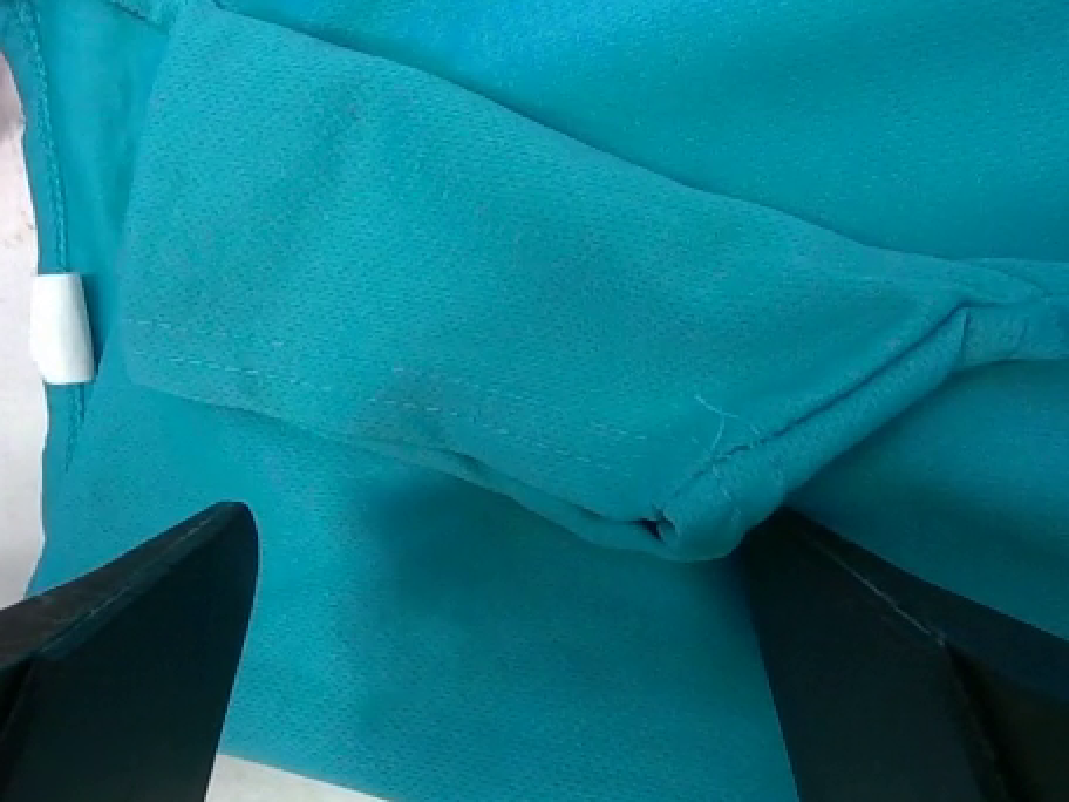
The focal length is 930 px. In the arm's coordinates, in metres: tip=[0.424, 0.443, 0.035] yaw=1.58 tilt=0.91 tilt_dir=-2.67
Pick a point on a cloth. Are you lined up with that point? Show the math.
Cloth: pixel (540, 209)
Spot straight below the gripper: (506, 503)
Gap right in the image ~ 0.005 m
Gap up in the image ~ 0.048 m
Image right, in the arm's axes = (cos(yaw), sin(yaw)) = (cos(1.58), sin(1.58)) = (-0.009, 1.000)
Image up, in the arm's axes = (-sin(yaw), cos(yaw)) = (-1.000, -0.009)
Move = gap right * image right + gap up * image up = 0.005 * (-0.009, 1.000) + 0.048 * (-1.000, -0.009) = (-0.048, 0.005) m
Target = tip + move = (0.424, 0.443) + (-0.048, 0.005) = (0.376, 0.448) m
Distance to move = sqrt((-0.048)**2 + 0.005**2) = 0.048 m
Lined up (within 0.02 m)? 0.048 >= 0.02, so no
